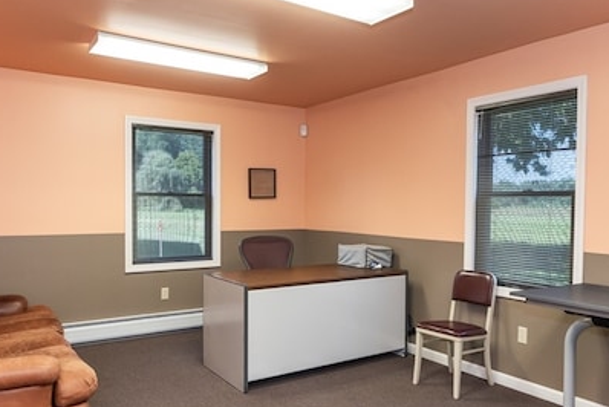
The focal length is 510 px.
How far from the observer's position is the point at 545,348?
136 inches

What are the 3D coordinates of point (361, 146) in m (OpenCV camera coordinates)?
(0.59, -0.58, 5.19)

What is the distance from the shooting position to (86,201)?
16.0 feet

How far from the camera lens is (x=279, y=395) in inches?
140

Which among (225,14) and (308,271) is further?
(308,271)

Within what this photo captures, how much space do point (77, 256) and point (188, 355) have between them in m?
1.45

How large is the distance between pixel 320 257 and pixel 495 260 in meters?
2.29

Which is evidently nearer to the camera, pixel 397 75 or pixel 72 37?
pixel 72 37

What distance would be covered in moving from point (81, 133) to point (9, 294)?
61.3 inches

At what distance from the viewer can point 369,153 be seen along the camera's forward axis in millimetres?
5064

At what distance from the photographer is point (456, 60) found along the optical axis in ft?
13.1

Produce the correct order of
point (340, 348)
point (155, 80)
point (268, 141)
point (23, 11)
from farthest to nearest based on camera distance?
point (268, 141) > point (155, 80) > point (340, 348) > point (23, 11)

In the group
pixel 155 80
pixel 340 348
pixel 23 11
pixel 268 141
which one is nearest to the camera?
pixel 23 11

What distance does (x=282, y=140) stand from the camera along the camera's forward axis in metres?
5.98

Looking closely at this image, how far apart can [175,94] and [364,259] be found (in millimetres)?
2568

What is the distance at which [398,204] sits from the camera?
4.69 meters

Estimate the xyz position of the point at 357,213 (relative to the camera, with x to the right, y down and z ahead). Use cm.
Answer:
(55, 11, 525)

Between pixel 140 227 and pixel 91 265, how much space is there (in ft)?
1.94

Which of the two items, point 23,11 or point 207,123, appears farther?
point 207,123

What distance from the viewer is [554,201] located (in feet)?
11.5

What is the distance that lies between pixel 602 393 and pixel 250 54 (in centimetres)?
339

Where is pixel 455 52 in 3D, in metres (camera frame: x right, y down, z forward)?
(1.13, -1.13, 3.81)

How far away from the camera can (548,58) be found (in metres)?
3.50
